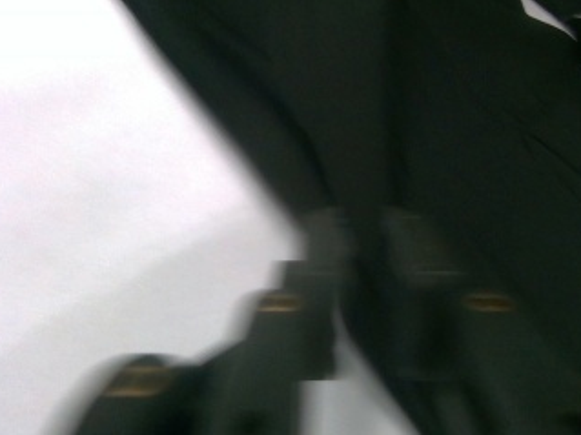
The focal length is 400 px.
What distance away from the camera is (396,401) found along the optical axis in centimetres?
9.6

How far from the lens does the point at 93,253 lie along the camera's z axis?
0.376 ft

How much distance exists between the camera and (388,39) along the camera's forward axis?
0.562ft

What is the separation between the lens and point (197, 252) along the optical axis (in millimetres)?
121

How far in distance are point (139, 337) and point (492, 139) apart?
158 mm

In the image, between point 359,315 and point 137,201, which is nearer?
point 359,315

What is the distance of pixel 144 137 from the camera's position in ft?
0.43

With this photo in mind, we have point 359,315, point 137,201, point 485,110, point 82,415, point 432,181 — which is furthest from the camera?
point 485,110

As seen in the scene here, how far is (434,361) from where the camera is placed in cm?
6.9

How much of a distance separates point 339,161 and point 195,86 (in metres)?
0.05

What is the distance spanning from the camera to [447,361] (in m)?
0.06

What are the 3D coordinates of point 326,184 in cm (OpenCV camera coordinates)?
(1.2, -1.0, 12.5)

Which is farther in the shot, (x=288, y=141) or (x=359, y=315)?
(x=288, y=141)

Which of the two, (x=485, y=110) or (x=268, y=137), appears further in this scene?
(x=485, y=110)

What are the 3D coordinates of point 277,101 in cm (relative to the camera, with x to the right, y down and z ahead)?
(-0.4, -4.0, 13.8)

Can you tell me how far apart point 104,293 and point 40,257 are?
0.064ft

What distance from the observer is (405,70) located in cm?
16.9

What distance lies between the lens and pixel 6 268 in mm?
109

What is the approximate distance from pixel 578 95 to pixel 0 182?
247 millimetres

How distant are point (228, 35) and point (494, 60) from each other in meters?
0.13

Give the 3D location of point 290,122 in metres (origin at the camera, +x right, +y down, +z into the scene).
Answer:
(0.000, -0.032, 0.134)

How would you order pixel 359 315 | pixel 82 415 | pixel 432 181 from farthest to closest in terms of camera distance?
1. pixel 432 181
2. pixel 359 315
3. pixel 82 415

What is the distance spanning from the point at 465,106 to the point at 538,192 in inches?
1.94
